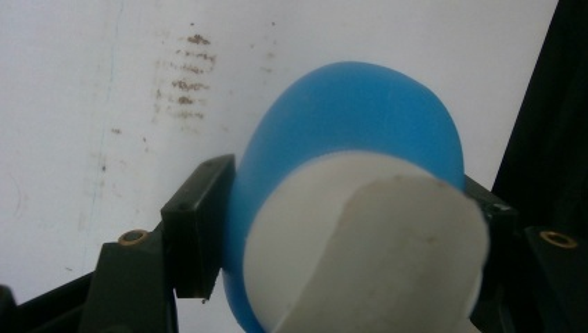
Tell me how far into the scene the point at (201, 75) sits, measured from the camera. Use cm.
22.4 centimeters
Distance from the point at (146, 128) to the point at (527, 124) in cm?
28.4 centimeters
Can you tell if the point at (527, 124) is more than 30 centimeters away from the camera?
nope
Using depth, how far is the point at (201, 75) from the point at (472, 85) in cm?
19.7 centimeters
